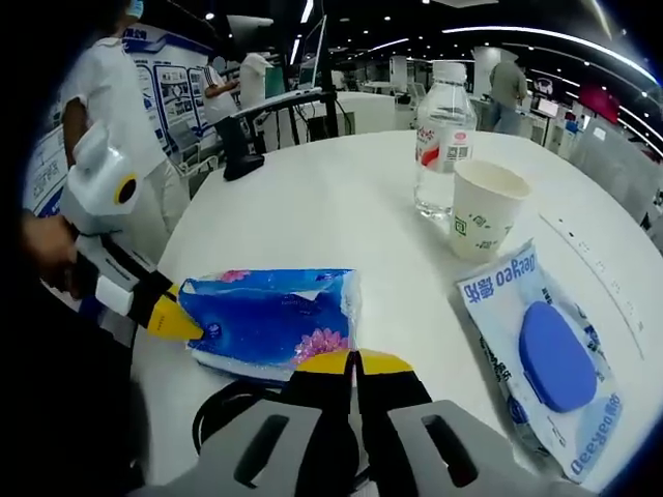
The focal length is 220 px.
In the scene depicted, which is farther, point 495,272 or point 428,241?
point 428,241

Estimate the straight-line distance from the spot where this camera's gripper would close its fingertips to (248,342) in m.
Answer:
0.08

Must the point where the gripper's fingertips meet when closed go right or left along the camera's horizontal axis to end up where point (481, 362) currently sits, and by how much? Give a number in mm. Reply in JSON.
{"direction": "right", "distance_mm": 100}

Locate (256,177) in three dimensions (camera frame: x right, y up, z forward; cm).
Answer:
(-19.5, 16.0, 42.2)

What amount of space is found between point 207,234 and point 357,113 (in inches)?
70.61

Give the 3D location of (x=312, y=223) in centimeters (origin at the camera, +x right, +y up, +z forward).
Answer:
(-4.6, 3.8, 28.6)

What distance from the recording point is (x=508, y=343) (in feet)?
0.45

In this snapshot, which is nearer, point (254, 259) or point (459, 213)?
point (459, 213)

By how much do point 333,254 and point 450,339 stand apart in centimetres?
15.0

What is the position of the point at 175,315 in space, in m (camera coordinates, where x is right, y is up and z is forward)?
(-0.140, -0.052, 0.132)

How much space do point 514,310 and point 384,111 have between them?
2030 millimetres

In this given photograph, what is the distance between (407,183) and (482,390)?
31.9cm

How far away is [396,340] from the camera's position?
0.549ft

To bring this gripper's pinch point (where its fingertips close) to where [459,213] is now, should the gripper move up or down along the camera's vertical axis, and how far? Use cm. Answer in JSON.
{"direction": "up", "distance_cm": 9.2}

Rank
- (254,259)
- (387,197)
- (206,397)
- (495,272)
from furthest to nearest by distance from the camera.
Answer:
(387,197), (254,259), (495,272), (206,397)

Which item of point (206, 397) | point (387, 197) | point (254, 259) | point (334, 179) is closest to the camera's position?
point (206, 397)

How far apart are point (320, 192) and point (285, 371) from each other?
0.918 feet

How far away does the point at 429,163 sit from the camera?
219 millimetres

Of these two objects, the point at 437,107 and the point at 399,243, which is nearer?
the point at 437,107

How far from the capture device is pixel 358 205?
1.011ft

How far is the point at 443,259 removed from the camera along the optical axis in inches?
8.85

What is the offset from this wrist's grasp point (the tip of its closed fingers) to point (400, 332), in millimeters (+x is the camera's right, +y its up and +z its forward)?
(33, -13, 44)

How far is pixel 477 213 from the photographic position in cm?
17.1

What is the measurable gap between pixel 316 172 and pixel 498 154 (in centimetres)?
53.9

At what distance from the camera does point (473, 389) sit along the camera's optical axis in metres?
0.13

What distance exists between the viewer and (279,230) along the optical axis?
0.28 metres

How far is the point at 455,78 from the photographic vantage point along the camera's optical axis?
152 millimetres
